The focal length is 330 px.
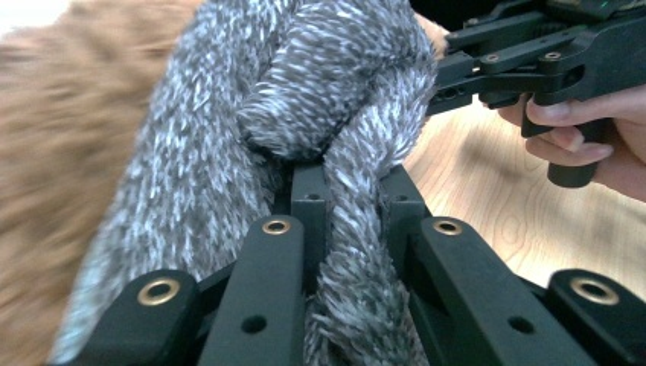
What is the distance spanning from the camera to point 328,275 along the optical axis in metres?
0.082

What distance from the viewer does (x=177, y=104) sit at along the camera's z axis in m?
0.107

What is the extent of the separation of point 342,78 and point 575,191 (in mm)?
259

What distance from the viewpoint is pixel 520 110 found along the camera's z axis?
7.44 inches

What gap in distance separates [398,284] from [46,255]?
17.1 cm

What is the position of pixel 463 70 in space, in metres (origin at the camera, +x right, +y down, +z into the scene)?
(0.069, -0.054, 0.158)

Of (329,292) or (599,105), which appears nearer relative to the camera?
(329,292)

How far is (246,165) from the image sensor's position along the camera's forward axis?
0.099 meters

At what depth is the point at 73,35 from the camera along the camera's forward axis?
24.3 cm

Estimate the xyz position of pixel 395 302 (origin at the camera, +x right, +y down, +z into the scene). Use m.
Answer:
(0.018, 0.029, 0.079)

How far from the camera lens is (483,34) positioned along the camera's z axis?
0.573 ft

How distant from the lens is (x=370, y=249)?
82 millimetres

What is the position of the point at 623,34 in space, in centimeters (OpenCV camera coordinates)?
(12.9, -6.3, 14.0)

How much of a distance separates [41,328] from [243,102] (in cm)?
13.8

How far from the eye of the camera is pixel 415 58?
0.103 metres

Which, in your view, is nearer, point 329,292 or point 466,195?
point 329,292

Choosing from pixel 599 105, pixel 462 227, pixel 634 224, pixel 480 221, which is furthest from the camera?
pixel 634 224

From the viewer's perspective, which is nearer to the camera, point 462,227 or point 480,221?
point 462,227

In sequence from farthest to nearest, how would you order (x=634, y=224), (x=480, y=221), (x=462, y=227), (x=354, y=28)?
1. (x=634, y=224)
2. (x=480, y=221)
3. (x=354, y=28)
4. (x=462, y=227)

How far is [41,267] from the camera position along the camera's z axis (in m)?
0.156

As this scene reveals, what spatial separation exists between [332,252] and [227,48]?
2.99 inches

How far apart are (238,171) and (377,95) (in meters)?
0.047

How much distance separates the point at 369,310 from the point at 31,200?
190mm
